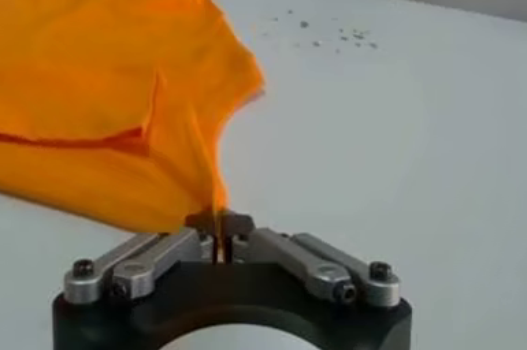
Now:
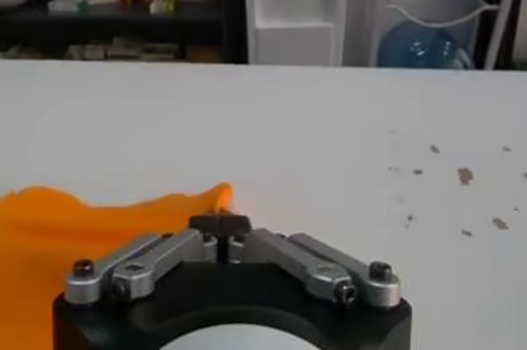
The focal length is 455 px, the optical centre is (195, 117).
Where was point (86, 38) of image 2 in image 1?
out of view
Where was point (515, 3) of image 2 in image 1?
hidden
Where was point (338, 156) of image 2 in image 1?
[228, 5]
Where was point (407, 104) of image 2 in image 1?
out of view
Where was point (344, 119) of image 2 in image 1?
out of view
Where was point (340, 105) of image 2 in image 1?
out of view
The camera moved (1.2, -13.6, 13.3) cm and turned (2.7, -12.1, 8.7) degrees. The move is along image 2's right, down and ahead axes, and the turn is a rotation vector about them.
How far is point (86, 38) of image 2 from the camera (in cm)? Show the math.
Same point in image 1: out of view, so can't triangulate
Depth ≈ 200.1 cm
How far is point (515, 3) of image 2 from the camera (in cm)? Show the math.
Same point in image 1: hidden, so can't triangulate
Depth ≈ 142.7 cm
